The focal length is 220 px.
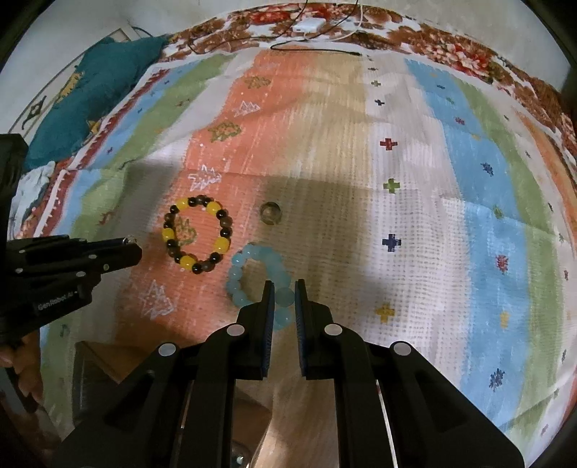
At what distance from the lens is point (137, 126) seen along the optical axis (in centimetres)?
30.6

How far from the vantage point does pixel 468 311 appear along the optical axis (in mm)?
133

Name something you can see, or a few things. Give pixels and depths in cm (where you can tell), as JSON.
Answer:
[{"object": "pale blue bead bracelet", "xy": [260, 284]}, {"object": "small ring", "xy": [270, 213]}, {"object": "striped blanket", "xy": [450, 223], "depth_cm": 16.4}]

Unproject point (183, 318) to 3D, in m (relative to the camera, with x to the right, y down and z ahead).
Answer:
(-0.086, 0.068, 0.161)

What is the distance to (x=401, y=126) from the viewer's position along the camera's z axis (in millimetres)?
222

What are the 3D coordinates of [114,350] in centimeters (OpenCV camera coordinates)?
(-17.0, 11.3, 14.6)

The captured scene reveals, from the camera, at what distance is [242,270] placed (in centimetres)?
17.4

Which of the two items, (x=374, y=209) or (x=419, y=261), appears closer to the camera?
(x=419, y=261)

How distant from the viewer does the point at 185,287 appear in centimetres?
17.2

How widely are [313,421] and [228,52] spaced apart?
68.4cm

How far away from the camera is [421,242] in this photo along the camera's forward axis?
0.162 m

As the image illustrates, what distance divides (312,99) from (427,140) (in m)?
0.162

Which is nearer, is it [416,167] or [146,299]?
[146,299]

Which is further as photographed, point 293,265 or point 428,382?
point 293,265

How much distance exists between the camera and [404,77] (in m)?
0.285

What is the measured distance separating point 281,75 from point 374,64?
18.9 centimetres

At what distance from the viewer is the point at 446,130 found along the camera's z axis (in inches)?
8.27

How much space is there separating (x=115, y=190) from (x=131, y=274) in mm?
141
